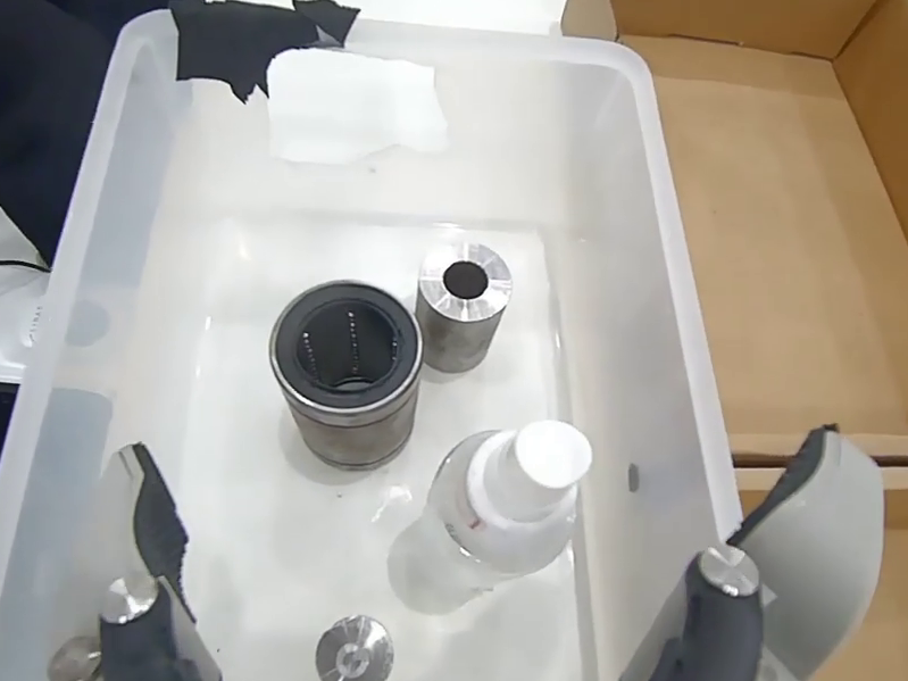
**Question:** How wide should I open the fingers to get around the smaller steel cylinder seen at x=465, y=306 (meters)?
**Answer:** 0.035 meters

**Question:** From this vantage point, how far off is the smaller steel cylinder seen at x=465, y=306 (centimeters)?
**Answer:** 21.4 centimeters

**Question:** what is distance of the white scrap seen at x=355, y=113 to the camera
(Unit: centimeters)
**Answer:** 22.4 centimeters

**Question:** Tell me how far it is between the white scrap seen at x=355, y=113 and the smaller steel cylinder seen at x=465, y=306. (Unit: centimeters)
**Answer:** 9.5 centimeters

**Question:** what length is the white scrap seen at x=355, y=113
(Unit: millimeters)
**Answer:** 71 millimeters

